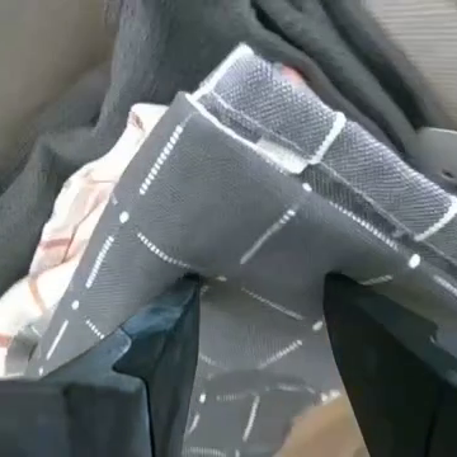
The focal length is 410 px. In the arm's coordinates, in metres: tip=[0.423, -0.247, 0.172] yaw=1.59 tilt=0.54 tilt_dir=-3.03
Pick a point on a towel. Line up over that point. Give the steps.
Towel: at (324, 217)
Where the gripper would land: (258, 299)
Gap right in the image ≈ 0.014 m
Gap up in the image ≈ 0.018 m
Image right, in the arm's axes = (cos(yaw), sin(yaw)) = (cos(1.59), sin(1.59)) = (-0.019, 1.000)
Image up, in the arm's axes = (-sin(yaw), cos(yaw)) = (-1.000, -0.019)
Move = gap right * image right + gap up * image up = 0.014 * (-0.019, 1.000) + 0.018 * (-1.000, -0.019) = (-0.018, 0.014) m
Target = tip + move = (0.423, -0.247) + (-0.018, 0.014) = (0.405, -0.233) m
Distance to move = sqrt((-0.018)^2 + 0.014^2) = 0.023 m
Lined up already (within 0.02 m)? 0.023 >= 0.02, so no
